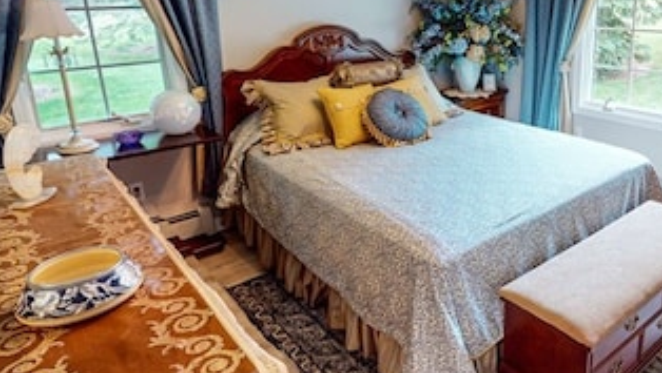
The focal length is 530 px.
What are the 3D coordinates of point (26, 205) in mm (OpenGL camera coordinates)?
(-850, -37, -1815)

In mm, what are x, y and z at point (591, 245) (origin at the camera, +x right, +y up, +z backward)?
(1019, -237, -1929)

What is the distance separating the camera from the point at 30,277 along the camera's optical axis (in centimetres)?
129

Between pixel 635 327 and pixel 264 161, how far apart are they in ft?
6.17

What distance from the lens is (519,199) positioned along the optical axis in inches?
82.9

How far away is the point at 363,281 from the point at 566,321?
0.78 meters

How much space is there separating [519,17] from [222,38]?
2.16 m

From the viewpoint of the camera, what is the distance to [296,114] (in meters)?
2.98

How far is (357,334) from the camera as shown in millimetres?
2306

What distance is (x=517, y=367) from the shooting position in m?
1.90

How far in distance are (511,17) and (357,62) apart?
51.3 inches

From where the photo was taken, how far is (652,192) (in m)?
2.42

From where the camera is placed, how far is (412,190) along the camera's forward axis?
2.27 meters

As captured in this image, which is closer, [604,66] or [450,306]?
[450,306]

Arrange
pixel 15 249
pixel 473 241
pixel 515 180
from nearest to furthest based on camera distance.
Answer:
pixel 15 249
pixel 473 241
pixel 515 180

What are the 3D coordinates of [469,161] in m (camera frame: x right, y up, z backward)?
(0.70, 0.13, -2.56)

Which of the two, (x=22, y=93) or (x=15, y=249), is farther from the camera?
(x=22, y=93)

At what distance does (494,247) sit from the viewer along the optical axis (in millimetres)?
1874

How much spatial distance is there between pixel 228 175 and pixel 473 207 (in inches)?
58.3

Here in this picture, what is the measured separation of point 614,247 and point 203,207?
2.38 meters

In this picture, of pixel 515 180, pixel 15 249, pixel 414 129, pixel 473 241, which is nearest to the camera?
pixel 15 249

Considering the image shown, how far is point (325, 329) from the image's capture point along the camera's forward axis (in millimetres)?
2526

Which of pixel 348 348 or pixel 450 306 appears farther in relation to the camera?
pixel 348 348
